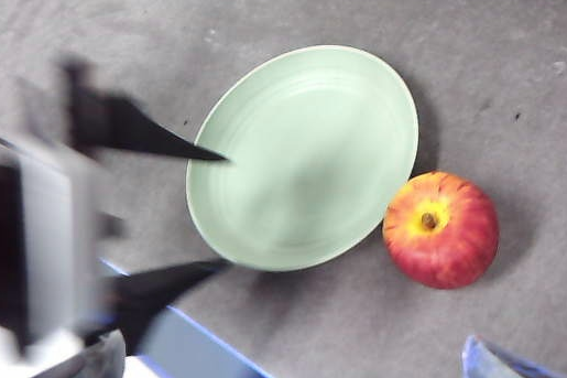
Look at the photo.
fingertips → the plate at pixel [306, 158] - 0.31 m
